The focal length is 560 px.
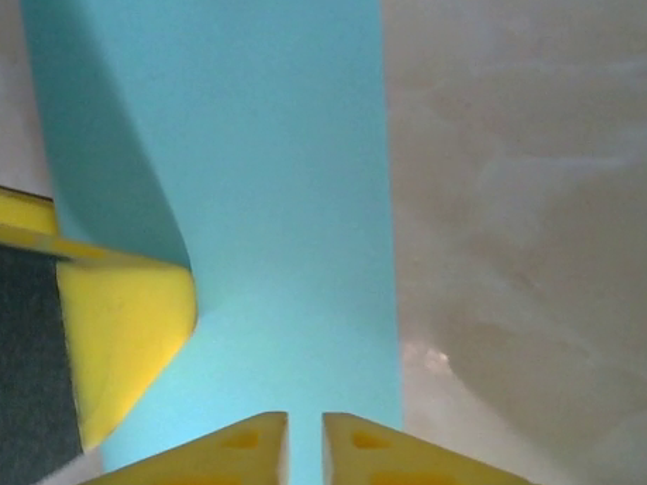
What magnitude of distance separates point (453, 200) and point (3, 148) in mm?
188

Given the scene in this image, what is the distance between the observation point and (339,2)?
9.8 centimetres

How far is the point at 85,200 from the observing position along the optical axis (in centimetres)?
15.3

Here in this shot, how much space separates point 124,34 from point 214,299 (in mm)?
70

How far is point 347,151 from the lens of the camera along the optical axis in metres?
0.105

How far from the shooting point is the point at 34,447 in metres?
0.097

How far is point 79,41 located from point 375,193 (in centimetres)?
9.7

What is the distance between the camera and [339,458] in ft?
0.242

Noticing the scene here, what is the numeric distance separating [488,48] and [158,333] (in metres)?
0.084

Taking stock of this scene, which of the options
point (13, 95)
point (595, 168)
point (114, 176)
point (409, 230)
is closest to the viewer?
point (595, 168)

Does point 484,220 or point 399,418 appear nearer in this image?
point 484,220

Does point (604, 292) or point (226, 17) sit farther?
point (226, 17)

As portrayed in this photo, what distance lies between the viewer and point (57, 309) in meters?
0.096

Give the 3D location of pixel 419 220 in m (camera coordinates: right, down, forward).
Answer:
(0.017, -0.004, 0.098)

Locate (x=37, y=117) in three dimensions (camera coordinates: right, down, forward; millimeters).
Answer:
(-98, -43, 184)

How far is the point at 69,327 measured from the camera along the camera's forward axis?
9.8 centimetres

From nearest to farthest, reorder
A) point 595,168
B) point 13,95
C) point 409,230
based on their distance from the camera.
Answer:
point 595,168 < point 409,230 < point 13,95

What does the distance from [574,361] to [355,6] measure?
0.069 m

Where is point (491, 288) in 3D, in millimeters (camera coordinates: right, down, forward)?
(28, 8, 93)

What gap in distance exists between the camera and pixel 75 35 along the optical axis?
14.5 cm

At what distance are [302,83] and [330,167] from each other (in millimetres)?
17

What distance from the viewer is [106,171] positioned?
0.149m

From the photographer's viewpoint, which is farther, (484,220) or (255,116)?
(255,116)
